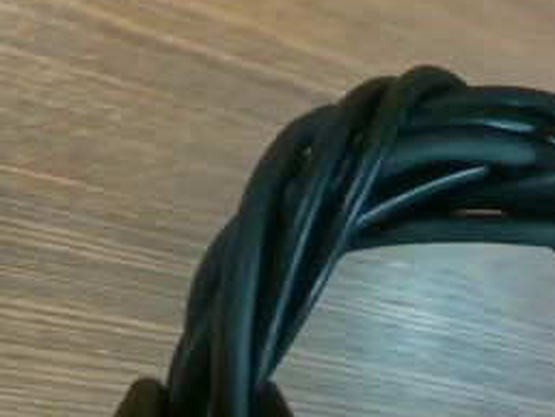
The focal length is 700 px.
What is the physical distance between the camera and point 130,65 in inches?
7.57

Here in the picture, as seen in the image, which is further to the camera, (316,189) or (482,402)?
(482,402)

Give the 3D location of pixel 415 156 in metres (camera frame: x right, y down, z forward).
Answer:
(0.019, -0.007, 0.100)

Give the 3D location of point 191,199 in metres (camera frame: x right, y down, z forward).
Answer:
(-0.025, -0.003, 0.203)

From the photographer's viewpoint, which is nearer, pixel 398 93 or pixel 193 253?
pixel 398 93

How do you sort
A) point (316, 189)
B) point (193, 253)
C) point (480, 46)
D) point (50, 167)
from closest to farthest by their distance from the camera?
point (316, 189) < point (50, 167) < point (193, 253) < point (480, 46)

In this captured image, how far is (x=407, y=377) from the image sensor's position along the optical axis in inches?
9.49

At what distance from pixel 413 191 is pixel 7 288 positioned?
12.4cm

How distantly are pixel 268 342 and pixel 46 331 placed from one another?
0.391ft

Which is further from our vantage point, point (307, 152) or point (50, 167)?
point (50, 167)

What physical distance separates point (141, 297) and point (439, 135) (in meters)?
0.121

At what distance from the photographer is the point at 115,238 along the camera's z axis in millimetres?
194

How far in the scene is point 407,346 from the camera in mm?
240

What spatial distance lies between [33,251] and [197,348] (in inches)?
4.42

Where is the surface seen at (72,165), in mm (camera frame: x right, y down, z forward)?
(-56, -12, 187)

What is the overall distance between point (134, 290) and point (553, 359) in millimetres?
161

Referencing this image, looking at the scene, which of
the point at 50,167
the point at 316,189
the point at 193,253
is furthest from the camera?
the point at 193,253

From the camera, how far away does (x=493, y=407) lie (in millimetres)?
258

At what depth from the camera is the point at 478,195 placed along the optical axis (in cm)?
10.6

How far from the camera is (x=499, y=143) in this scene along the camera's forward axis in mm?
103

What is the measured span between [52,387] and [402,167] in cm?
13.1

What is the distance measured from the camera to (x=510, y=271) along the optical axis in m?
0.258

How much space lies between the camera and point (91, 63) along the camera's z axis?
0.616 feet
